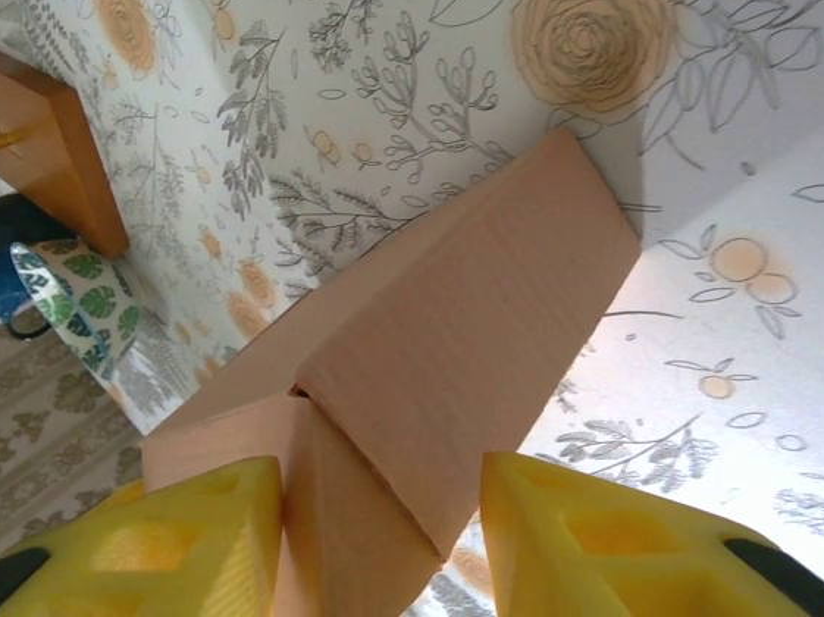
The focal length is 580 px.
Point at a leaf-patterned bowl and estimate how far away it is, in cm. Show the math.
Pixel: (80, 290)
Endpoints: (43, 243), (125, 350)
Apparent span = sqrt((125 - 43)^2 + (350 - 243)^2) = 135 px
True span: about 9.4 cm
Distance from the camera = focal length * true span / apparent span = 580 * 9.4 / 135 = 40.4 cm
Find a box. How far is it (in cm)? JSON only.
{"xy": [422, 363], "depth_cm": 10.4}
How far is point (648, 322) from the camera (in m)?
0.165
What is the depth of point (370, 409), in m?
0.096
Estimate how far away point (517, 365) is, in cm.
11.8
